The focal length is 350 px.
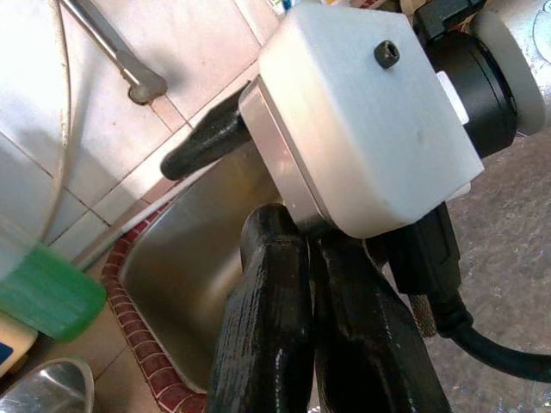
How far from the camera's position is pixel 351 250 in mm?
76

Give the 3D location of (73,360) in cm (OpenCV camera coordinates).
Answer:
(-14.3, 10.8, 24.1)

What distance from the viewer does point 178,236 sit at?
46.0cm

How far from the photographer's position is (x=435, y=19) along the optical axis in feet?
0.362

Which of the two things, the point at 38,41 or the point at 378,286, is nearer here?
the point at 378,286

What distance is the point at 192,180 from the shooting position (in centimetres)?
46.4

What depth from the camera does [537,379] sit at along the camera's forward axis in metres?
0.102

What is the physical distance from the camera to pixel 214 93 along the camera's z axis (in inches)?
22.24

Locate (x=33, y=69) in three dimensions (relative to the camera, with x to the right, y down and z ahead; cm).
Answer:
(-30.1, -16.9, 42.1)

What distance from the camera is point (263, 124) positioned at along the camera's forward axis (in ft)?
0.263

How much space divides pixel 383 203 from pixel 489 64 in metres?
0.069

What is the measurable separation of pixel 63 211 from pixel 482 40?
50.3 centimetres

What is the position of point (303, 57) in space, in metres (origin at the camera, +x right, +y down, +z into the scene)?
(0.005, -0.028, 0.064)

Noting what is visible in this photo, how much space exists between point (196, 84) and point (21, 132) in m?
0.245

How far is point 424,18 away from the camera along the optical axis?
11.1cm

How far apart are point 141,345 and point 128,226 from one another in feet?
0.684

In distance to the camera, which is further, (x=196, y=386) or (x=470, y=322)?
(x=196, y=386)

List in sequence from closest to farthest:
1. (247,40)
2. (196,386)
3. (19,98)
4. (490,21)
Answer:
(490,21) → (196,386) → (19,98) → (247,40)

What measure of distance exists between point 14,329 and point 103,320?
0.071 metres

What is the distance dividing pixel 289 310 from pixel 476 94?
0.087 meters

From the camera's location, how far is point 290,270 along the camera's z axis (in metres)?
0.067

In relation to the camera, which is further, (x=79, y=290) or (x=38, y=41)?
(x=38, y=41)

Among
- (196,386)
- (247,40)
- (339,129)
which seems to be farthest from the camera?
(247,40)
